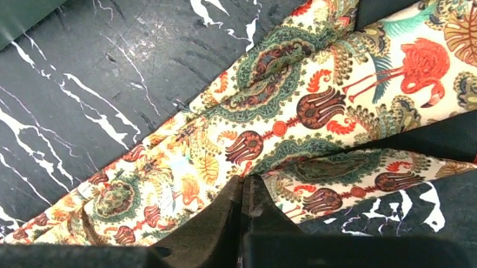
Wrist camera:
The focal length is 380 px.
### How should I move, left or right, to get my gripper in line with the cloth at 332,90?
I'd say right.

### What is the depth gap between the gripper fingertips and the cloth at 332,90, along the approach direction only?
Around 0.4 inches to go.

